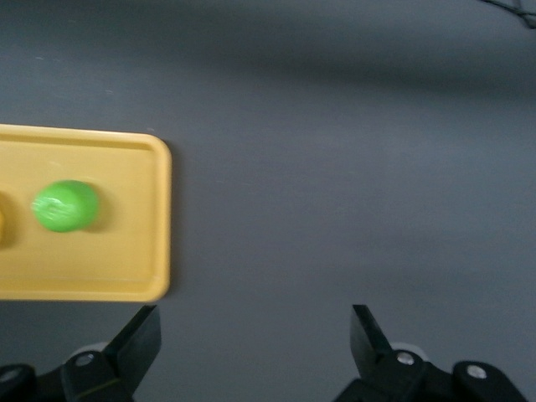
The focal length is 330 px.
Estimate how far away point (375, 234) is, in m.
0.572
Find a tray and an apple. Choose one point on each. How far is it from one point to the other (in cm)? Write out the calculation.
Tray: pixel (126, 260), depth ≈ 52.9 cm
Apple: pixel (65, 206), depth ≈ 44.1 cm
Difference across the image ≈ 10.1 cm
Depth difference = 52.9 − 44.1 = 8.8 cm
Straight-line distance = √(difference across the image² + depth difference²) = √(10.1² + 8.8²) = 13.4 cm
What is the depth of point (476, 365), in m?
0.099
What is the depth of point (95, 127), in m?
0.495
